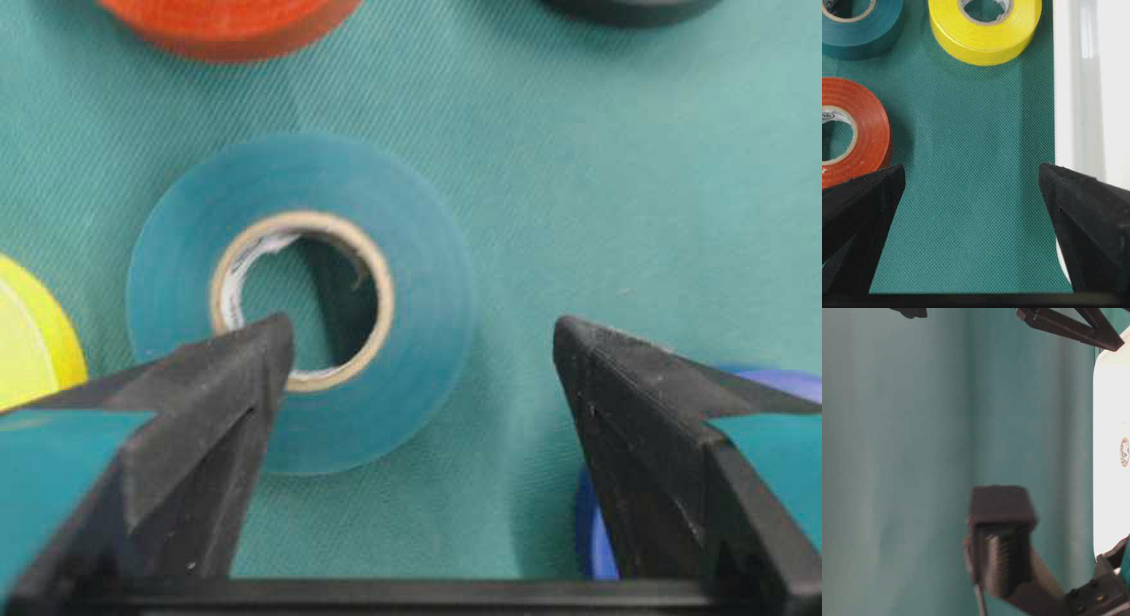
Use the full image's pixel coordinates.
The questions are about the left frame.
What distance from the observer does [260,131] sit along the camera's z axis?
0.184 m

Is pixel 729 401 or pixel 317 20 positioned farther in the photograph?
pixel 317 20

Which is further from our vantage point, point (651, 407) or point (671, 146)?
point (671, 146)

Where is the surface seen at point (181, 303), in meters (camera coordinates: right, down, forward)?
(-0.044, 0.000, 0.165)

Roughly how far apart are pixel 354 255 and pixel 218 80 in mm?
51

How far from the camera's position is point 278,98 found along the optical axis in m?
0.184

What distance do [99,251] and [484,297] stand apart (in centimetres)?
8.6

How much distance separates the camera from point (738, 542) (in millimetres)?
85

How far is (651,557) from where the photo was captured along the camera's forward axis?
0.122 metres

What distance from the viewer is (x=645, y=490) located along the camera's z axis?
13.1cm

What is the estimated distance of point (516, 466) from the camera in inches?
7.17

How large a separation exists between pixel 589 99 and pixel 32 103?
12.6cm

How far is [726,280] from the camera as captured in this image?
185mm

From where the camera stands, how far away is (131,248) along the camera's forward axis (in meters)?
0.182

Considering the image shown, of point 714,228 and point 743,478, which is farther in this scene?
point 714,228

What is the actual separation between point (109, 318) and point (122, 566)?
0.321ft

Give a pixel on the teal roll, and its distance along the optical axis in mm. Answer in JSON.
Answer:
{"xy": [302, 302], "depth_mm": 182}

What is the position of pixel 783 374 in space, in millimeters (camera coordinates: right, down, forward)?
(79, 15, 167)
